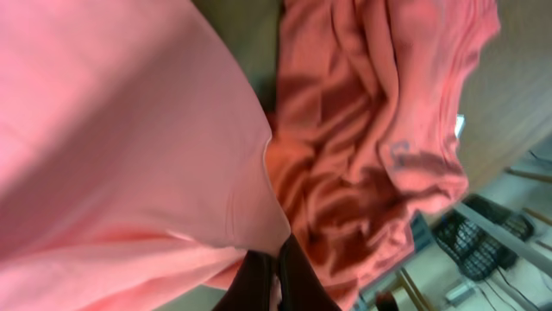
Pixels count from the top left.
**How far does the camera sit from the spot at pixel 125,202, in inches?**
6.6 inches.

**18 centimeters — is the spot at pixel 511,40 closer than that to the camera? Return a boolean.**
false

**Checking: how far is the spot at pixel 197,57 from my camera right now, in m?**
I'd estimate 0.161 meters.

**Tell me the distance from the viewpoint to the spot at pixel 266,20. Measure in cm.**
The depth is 18.6 centimeters.

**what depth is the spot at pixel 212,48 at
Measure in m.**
Looks like 0.161 meters.

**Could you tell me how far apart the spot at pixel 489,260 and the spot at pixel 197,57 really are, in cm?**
About 183.4 centimeters.

